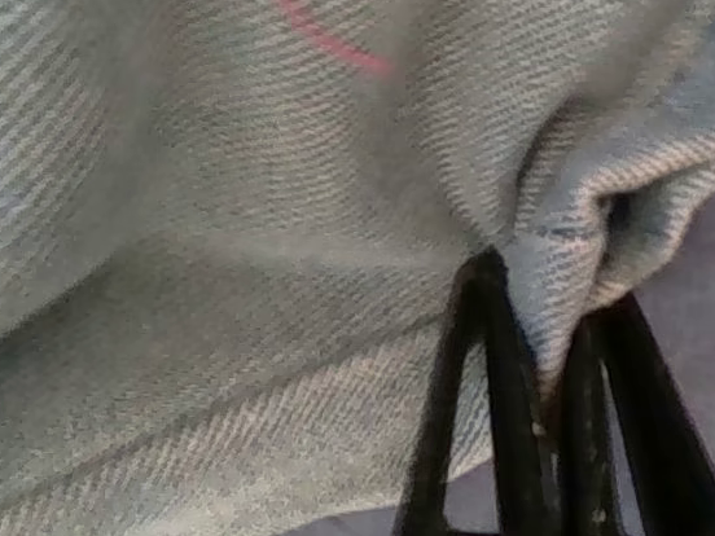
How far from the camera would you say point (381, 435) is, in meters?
Close to 0.121 meters.
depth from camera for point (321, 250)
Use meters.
Maybe 0.112 meters.
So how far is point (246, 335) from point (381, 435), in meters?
I'd say 0.024 meters.
